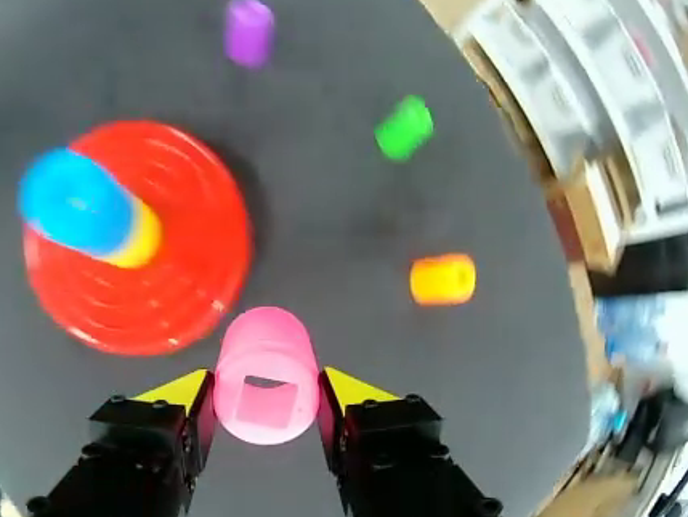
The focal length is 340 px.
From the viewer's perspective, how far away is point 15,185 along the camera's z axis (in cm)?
17.8

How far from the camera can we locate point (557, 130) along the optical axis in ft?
4.532

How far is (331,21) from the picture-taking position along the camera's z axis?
0.942 feet

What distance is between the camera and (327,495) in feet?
0.827

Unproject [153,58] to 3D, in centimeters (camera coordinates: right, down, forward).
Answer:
(-16.0, -18.0, 22.7)

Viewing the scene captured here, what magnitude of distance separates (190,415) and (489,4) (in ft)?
6.206

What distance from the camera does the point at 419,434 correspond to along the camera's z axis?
0.288ft

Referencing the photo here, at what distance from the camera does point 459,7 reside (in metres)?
1.421

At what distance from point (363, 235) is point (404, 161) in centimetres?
8.2

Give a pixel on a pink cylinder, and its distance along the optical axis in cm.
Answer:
[263, 368], 11.6 cm

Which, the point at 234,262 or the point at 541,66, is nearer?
the point at 234,262

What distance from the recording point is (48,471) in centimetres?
16.9

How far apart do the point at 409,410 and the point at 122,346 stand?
192 millimetres

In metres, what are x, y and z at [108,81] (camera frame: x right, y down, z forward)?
(-0.197, -0.158, 0.212)

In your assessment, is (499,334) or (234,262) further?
(499,334)

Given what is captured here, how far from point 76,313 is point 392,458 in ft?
0.721

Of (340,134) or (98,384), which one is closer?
(98,384)

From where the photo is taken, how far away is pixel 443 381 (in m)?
0.294
